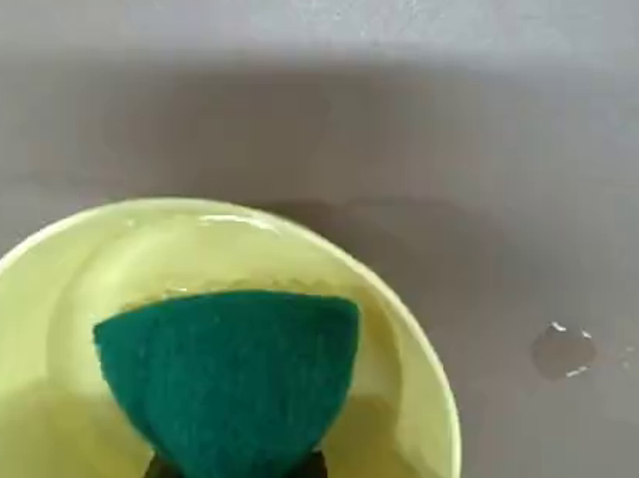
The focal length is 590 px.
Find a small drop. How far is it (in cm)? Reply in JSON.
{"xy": [564, 350], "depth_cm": 16.4}
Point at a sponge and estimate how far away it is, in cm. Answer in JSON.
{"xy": [225, 382], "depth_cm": 12.9}
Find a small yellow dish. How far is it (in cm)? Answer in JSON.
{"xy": [12, 428], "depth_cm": 15.4}
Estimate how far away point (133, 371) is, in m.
0.13
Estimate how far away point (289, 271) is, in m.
0.16
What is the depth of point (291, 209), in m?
0.16
